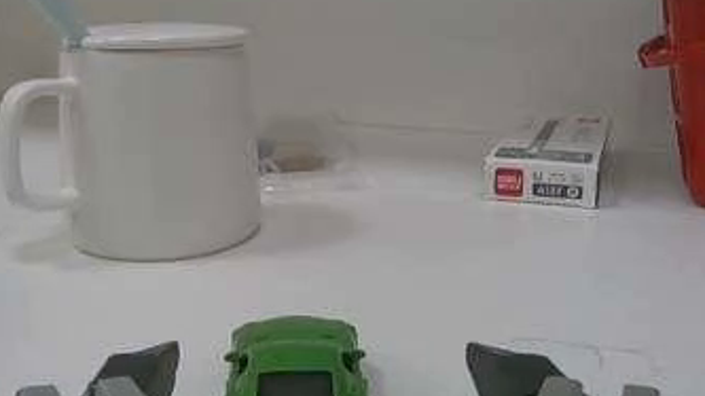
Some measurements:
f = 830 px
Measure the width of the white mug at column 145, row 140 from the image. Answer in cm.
10.8 centimetres.

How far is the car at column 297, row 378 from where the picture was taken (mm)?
205 millimetres.

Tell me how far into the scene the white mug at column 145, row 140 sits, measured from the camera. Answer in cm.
34.3 centimetres.

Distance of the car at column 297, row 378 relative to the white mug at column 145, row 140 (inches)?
6.5 inches.

